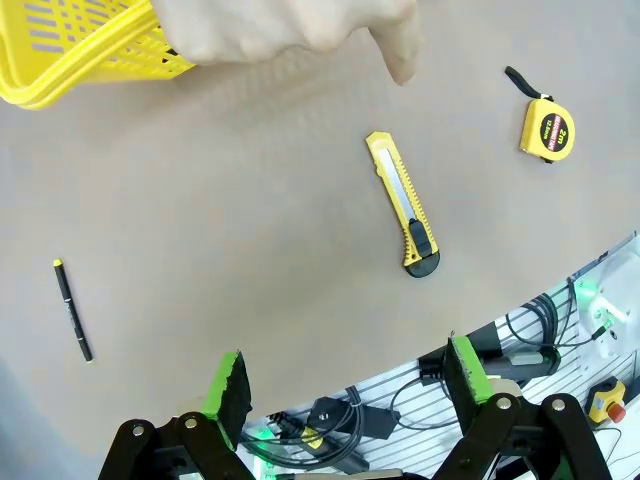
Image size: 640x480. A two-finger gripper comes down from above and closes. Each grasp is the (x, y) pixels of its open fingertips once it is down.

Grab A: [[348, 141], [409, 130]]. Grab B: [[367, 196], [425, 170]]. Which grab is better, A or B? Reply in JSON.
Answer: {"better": "B", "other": "slips"}

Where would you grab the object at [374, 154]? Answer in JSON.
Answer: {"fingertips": [[383, 233], [443, 212]]}

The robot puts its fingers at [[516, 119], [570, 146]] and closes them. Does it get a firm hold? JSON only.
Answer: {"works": true}

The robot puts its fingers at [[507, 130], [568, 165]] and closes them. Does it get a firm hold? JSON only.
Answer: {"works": true}

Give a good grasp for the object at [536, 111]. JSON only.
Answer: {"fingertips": [[540, 168], [542, 95]]}

